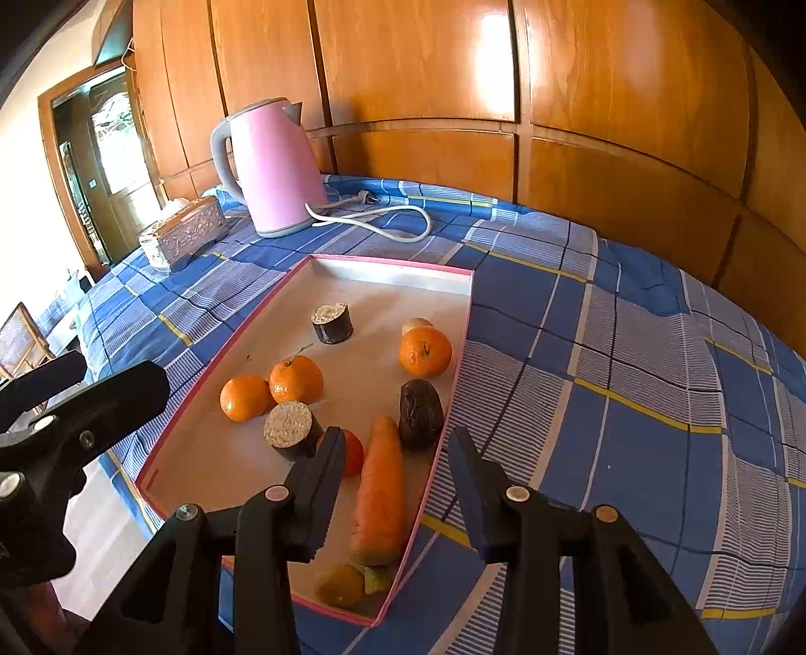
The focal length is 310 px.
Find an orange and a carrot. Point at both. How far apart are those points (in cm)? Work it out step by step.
Orange: at (295, 378), depth ≈ 20.6 cm
Carrot: at (379, 519), depth ≈ 13.9 cm
Difference in the image plane ≈ 9.0 cm
Depth difference = 20.6 - 13.9 = 6.7 cm
Distance = √(difference in the image plane² + depth difference²) = √(9.0² + 6.7²) = 11.2 cm
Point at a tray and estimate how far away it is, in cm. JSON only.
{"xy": [214, 462], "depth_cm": 19.1}
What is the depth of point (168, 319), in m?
0.346
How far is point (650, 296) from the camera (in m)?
0.286
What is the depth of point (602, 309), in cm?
28.3
